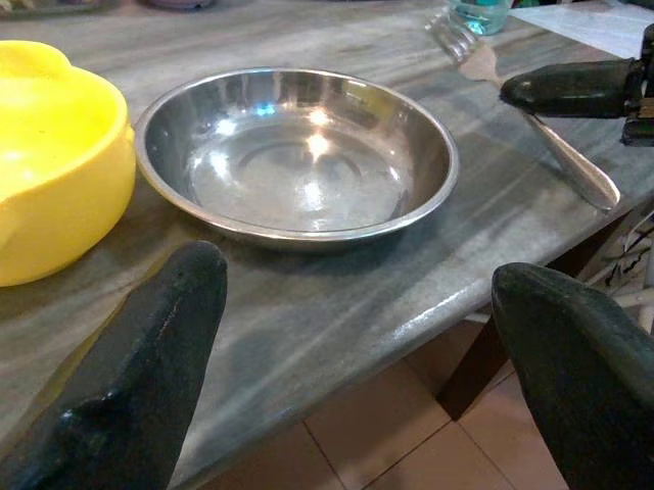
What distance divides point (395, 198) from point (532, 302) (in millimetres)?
151

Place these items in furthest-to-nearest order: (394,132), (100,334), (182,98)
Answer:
(394,132) → (182,98) → (100,334)

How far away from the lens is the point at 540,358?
0.079 meters

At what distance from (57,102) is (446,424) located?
88.7cm

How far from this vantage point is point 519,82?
0.861 feet

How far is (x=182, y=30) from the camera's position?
371 millimetres

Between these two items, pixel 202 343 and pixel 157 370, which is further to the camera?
pixel 202 343

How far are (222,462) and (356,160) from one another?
0.572 feet

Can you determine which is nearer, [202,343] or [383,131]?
[202,343]

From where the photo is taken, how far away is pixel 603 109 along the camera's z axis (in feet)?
0.794

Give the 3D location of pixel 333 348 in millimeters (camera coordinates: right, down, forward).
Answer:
(2, 41, 163)

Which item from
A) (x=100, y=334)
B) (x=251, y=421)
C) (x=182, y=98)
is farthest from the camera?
(x=182, y=98)

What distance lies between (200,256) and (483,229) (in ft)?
0.570

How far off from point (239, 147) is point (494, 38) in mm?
351

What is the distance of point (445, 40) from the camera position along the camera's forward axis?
0.423 metres

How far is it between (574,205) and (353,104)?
0.147 m

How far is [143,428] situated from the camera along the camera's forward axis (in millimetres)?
61

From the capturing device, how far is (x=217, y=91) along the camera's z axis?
23.9 cm

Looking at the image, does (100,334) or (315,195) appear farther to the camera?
(315,195)

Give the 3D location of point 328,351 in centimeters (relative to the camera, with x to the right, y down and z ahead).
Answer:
(0.0, 4.2, 16.2)

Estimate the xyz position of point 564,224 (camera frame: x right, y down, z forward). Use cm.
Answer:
(13.3, -1.2, 23.3)

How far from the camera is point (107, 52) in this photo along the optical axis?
0.322 metres

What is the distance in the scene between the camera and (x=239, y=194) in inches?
8.56
